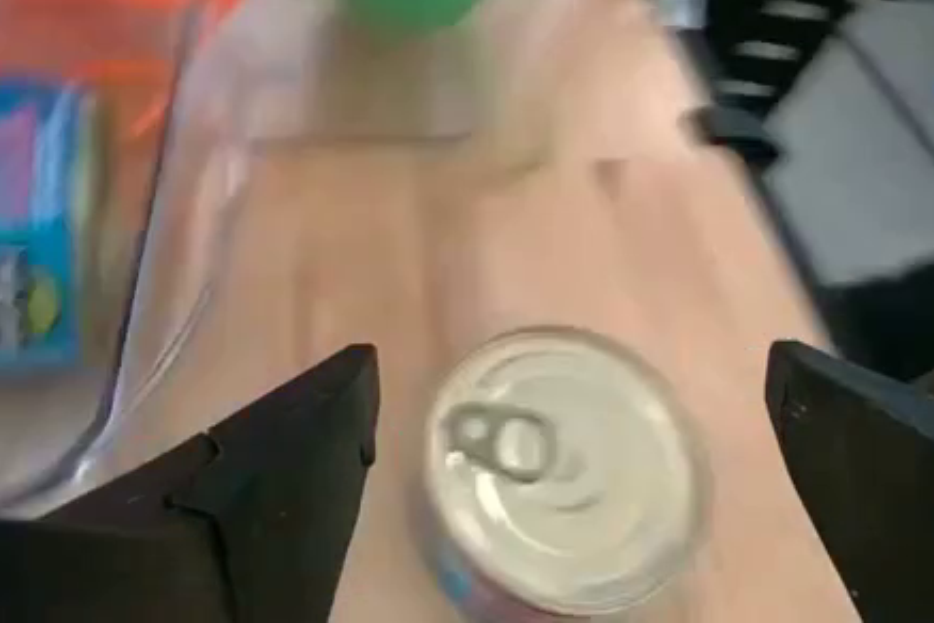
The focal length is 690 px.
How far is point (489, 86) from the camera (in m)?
0.380
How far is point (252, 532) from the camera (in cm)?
6.5
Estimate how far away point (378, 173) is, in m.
0.314
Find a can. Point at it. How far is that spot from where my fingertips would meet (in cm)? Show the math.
Where the fingertips would meet: at (575, 366), depth ≈ 11.0 cm
Can: at (564, 481), depth ≈ 19.8 cm
Ahead = object depth − fingertip depth = 19.8 − 11.0 = 8.8 cm
Right of the fingertips ≈ 0.5 cm
Down from the fingertips ≈ 4.8 cm
Total distance = √(ahead² + right² + down²) = √(8.8² + 0.5² + 4.8²) = 10.0 cm
